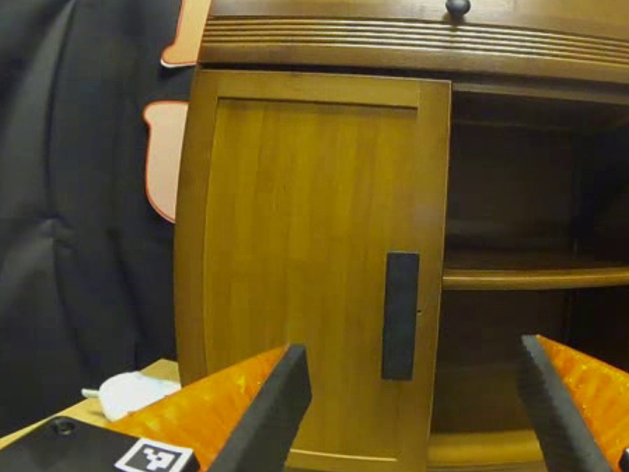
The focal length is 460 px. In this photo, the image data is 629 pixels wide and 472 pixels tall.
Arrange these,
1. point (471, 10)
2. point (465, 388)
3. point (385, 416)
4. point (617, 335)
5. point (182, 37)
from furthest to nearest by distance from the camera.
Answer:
point (182, 37) → point (465, 388) → point (617, 335) → point (385, 416) → point (471, 10)

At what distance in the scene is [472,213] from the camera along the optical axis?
0.75 m

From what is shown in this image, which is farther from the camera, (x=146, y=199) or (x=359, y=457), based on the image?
(x=146, y=199)

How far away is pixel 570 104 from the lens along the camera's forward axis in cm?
43.0

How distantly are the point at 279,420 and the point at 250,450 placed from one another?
0.03 meters

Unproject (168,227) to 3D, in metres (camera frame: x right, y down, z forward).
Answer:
(-0.352, -0.010, 1.048)

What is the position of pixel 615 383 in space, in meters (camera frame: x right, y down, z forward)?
(0.082, 0.055, 0.104)

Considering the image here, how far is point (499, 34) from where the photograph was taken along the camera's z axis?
0.40 meters

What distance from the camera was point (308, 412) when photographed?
0.49 meters

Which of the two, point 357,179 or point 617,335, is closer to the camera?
point 357,179

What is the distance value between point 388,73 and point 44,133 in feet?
3.08

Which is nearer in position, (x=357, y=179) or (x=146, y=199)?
(x=357, y=179)

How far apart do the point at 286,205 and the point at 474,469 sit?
43.6 cm

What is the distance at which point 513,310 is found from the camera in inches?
30.33

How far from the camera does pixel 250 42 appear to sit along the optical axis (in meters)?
0.46

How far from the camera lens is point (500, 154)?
0.72m

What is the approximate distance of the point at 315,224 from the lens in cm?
46.1

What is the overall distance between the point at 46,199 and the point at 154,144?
33.9 cm

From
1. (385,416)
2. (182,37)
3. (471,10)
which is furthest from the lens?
(182,37)

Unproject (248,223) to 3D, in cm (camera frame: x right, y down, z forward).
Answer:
(-7.0, -1.3, 47.3)

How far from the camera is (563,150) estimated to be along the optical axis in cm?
70.3

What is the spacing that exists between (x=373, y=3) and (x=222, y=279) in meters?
0.38

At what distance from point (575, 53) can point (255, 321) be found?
482 mm
